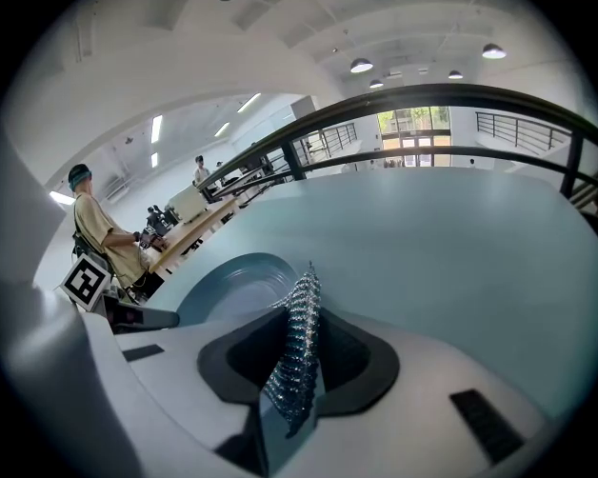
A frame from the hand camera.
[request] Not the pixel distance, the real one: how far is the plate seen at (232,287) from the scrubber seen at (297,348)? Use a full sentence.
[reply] As the crow flies, the plate seen at (232,287) to the scrubber seen at (297,348) is 20.2cm.
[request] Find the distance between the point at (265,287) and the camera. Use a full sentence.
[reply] Relative to the camera, the point at (265,287) sits at a depth of 21.9cm.
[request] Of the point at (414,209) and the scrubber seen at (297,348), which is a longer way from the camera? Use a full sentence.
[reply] Between the point at (414,209) and the scrubber seen at (297,348), the greater distance from the camera belongs to the point at (414,209).
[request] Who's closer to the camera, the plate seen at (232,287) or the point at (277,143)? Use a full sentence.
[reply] Looking at the plate seen at (232,287) and the point at (277,143), what sits nearer the lens is the plate seen at (232,287).
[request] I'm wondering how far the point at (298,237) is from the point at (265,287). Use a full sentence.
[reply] The Euclidean distance from the point at (265,287) to the point at (298,237) measures 12.9cm.
